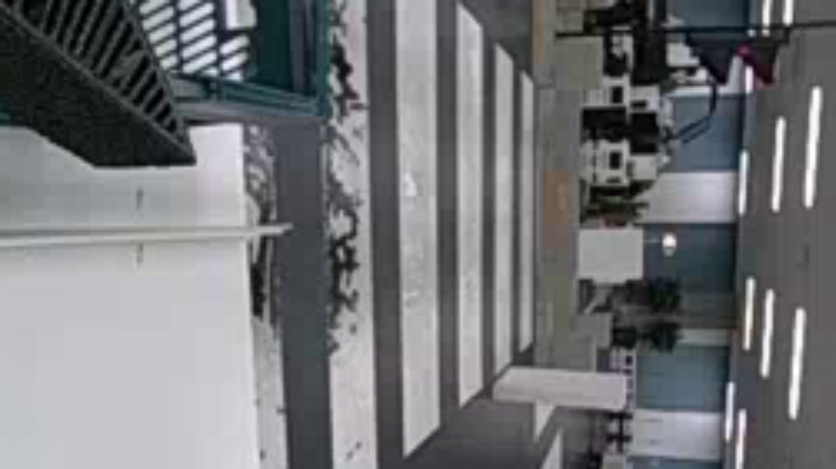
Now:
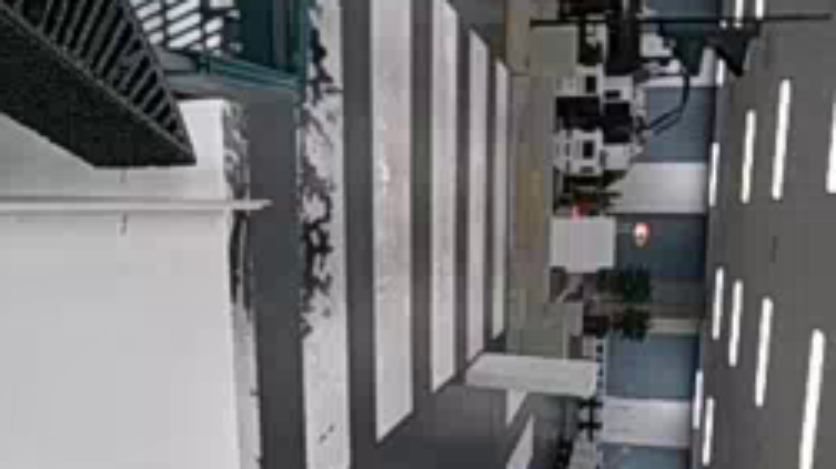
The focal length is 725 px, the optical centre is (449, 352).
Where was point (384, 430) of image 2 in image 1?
[412, 445]
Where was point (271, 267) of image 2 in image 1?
[297, 284]
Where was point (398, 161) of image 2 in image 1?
[424, 175]
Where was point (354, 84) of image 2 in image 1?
[380, 99]
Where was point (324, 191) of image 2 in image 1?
[350, 207]
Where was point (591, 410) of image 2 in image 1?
[620, 423]
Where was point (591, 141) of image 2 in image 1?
[617, 151]
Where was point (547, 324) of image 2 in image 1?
[575, 337]
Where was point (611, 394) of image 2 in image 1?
[640, 406]
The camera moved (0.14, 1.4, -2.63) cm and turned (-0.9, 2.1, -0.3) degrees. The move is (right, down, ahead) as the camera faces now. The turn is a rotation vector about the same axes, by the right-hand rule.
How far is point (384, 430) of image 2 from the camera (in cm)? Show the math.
Match in image 1: (412, 445)
Lens distortion: small
Corrected for the turn = (412, 445) rotated by (0.9, -2.1, 0.3) degrees = (385, 433)
Disparity in y = 433 - 430 = 3 px, too small to triangulate
Depth ≈ 346.2 cm
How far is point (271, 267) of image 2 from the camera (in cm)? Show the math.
Match in image 1: (297, 284)
Lens distortion: small
Corrected for the turn = (297, 284) rotated by (0.9, -2.1, 0.3) degrees = (269, 271)
Disparity in y = 271 - 267 = 4 px, too small to triangulate
Depth ≈ 229.0 cm
